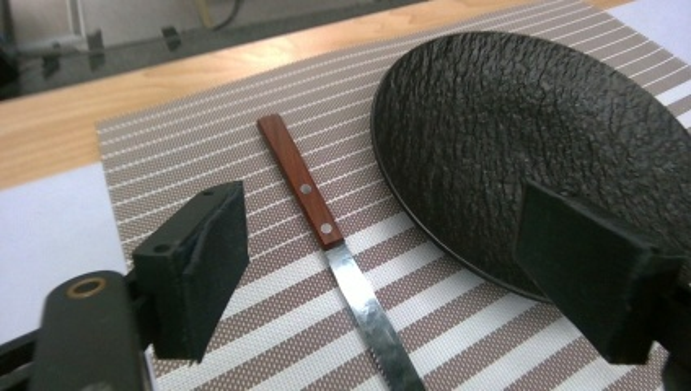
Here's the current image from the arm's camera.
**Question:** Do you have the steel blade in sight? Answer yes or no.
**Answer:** Yes.

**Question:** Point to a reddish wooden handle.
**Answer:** (299, 180)

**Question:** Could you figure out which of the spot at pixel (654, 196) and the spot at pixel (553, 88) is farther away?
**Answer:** The spot at pixel (553, 88).

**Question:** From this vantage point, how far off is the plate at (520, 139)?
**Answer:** About 0.235 metres.

